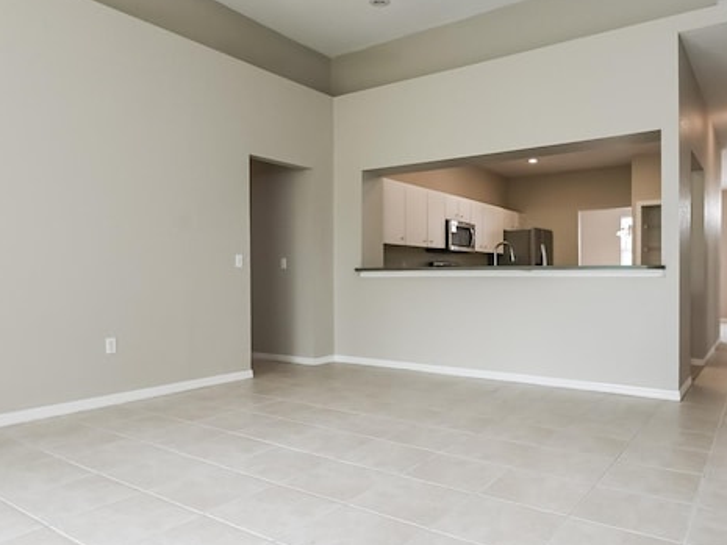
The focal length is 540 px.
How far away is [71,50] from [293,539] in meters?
3.55

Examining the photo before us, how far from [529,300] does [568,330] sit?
410 mm

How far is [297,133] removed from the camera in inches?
215

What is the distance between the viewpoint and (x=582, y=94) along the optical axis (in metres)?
4.28

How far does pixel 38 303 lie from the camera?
11.9ft

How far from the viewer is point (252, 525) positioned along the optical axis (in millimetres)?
2040

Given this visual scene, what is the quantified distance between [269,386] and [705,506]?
3306 millimetres

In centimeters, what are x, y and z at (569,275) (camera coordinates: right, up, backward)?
(171, -3, -438)

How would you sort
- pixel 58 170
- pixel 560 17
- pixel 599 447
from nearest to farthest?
pixel 599 447, pixel 58 170, pixel 560 17

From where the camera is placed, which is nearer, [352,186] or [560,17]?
[560,17]

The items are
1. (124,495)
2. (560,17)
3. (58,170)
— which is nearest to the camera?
(124,495)

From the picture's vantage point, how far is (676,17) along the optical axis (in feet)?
12.6

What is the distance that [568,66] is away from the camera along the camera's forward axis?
4346 mm

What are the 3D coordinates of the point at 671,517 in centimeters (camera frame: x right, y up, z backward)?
(118, -94, -203)

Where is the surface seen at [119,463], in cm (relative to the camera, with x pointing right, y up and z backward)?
(-120, -94, -275)

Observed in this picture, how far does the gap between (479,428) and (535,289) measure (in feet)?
5.65

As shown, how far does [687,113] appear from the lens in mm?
4198

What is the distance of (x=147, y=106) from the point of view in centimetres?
422

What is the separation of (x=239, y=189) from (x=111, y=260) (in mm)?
1313

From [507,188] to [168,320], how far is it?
705 centimetres

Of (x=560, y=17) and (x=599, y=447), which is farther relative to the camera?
(x=560, y=17)

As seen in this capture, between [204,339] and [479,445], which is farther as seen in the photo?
[204,339]

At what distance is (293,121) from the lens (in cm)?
540
